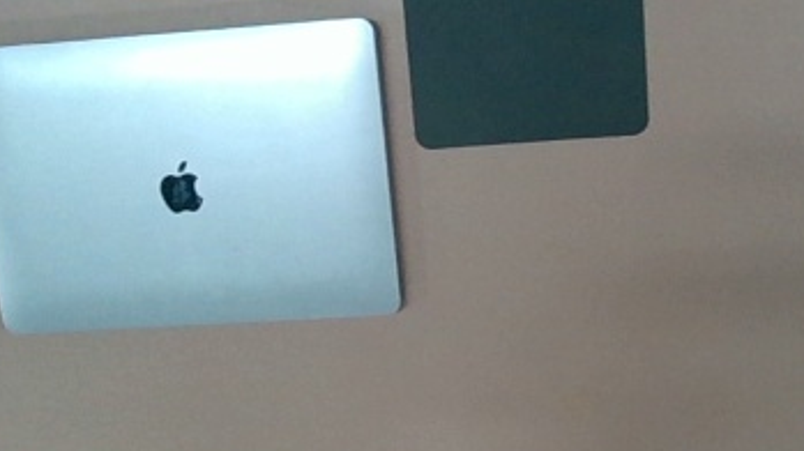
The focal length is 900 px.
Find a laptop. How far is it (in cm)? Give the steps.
Position in the image: (192, 178)
Endpoints: (165, 35), (188, 322)
Size in pixels = sqrt((188 - 165)^2 + (322 - 35)^2) = 288 px
Real size ≈ 20.9 cm
Depth = focal length * real size / size in pixels = 900 * 20.9 / 288 = 65.3 cm
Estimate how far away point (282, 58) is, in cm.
61.7
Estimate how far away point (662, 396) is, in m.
0.668
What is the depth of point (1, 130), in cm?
63.8
